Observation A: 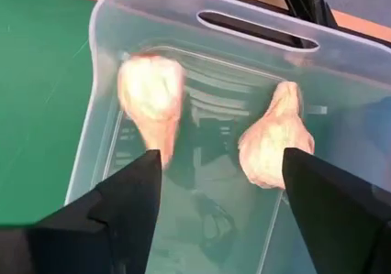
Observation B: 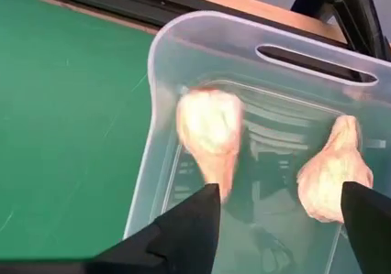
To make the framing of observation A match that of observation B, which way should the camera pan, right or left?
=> left
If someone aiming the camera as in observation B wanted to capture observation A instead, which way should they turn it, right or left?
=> right
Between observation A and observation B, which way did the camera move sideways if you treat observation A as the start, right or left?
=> left
